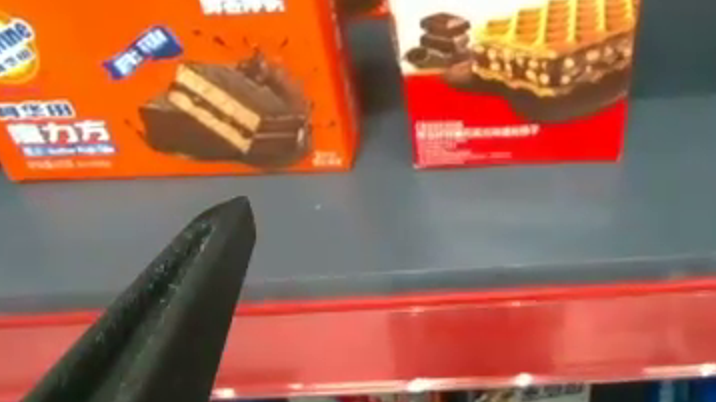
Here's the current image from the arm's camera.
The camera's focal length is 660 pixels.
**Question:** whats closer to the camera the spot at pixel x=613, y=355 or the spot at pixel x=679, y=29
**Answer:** The spot at pixel x=613, y=355.

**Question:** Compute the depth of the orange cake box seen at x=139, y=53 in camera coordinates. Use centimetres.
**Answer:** 29.2cm.

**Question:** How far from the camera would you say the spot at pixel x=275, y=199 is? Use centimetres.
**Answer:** 30.6cm.

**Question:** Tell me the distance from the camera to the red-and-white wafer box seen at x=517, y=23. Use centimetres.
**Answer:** 26.0cm.

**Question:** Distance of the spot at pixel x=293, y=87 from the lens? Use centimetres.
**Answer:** 28.9cm.

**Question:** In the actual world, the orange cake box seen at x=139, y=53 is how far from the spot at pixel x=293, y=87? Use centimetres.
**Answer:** 6.3cm.

